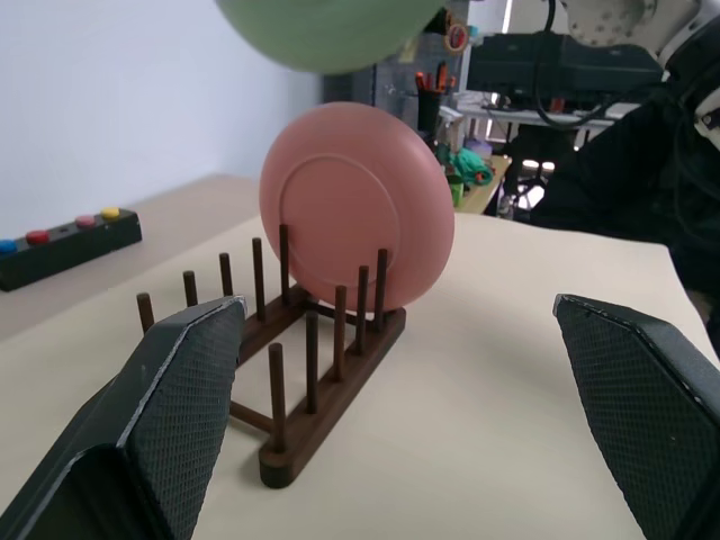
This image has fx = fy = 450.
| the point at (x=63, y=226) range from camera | 50.7 centimeters |
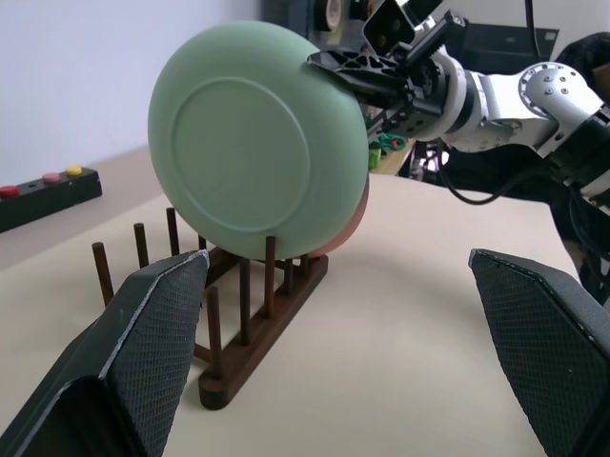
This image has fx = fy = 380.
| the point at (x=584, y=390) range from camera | 6.2 centimeters |
